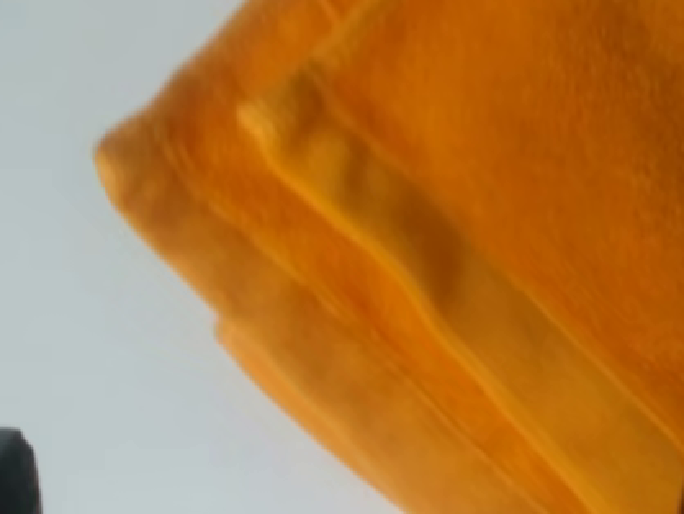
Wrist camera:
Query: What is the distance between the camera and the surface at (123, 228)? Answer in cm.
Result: 24.4 cm
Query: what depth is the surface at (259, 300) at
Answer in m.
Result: 0.224 m
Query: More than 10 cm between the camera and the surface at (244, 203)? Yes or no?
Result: Yes
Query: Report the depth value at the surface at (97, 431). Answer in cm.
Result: 24.0 cm
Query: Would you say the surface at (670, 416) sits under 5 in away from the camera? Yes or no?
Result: No
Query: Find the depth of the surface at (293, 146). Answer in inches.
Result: 8.6 in
